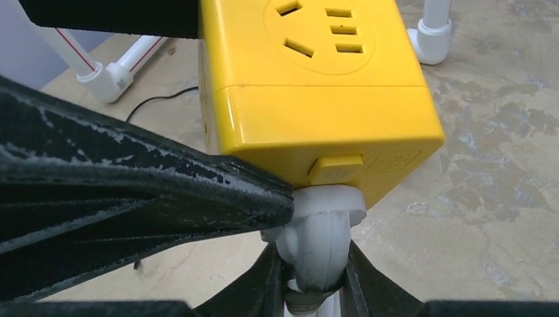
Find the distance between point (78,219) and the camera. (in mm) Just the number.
72
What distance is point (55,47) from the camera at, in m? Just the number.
0.45
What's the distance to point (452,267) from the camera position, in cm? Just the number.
28
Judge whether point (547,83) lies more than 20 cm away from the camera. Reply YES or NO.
YES.
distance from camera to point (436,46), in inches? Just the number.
15
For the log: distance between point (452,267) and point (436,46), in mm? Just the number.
228
